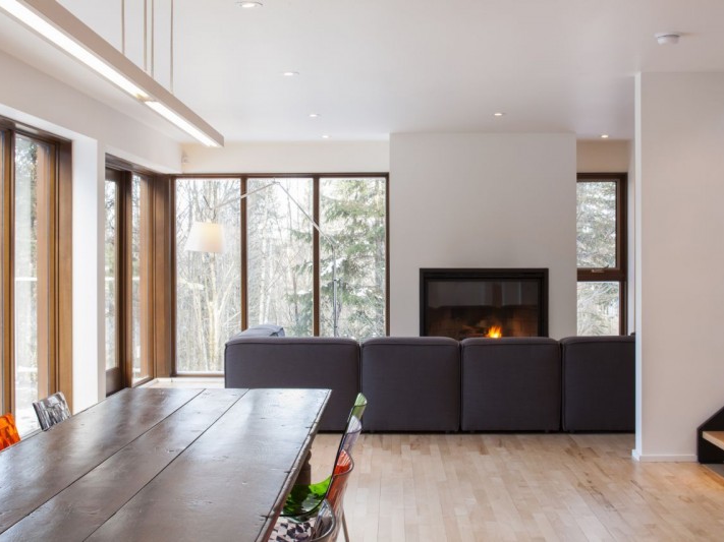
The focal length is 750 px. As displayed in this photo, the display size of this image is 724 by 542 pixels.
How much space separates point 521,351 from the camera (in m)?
5.45

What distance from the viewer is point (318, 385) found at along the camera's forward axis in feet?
18.0

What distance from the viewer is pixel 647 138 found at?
4873mm

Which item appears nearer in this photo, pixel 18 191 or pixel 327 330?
pixel 18 191

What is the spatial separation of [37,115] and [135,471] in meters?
3.49

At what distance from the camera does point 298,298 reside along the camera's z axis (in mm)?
8581

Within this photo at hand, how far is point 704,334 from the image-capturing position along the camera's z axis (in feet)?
16.1

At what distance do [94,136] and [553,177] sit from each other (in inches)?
176

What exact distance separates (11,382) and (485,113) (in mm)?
4349

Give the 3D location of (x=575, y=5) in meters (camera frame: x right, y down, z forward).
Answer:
(1.05, -1.30, 3.68)

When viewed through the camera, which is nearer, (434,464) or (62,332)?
(434,464)

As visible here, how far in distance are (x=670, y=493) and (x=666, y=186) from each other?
6.33 ft

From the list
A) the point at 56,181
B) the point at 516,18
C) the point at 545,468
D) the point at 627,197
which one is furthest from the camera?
the point at 627,197

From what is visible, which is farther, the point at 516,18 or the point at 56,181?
the point at 56,181

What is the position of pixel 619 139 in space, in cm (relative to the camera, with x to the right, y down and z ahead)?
(288, -147, 841)

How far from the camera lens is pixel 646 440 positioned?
493cm

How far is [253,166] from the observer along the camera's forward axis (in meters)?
8.48

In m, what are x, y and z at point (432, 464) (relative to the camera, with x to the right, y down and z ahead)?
(0.45, 1.24, 4.83)

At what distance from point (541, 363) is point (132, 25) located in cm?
352

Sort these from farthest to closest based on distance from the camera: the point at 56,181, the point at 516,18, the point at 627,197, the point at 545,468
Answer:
1. the point at 627,197
2. the point at 56,181
3. the point at 545,468
4. the point at 516,18

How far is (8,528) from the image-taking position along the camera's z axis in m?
1.80

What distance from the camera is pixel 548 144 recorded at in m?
7.74

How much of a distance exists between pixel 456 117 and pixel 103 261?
10.9ft
